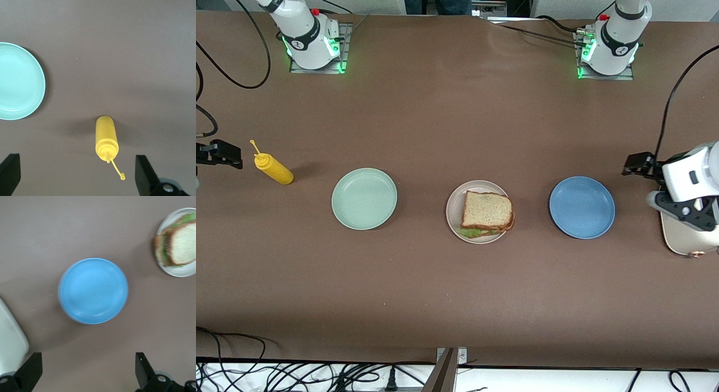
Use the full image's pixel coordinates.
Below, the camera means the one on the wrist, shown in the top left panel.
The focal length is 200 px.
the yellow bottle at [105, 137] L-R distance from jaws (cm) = 4 to the right
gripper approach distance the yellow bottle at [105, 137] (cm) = 23
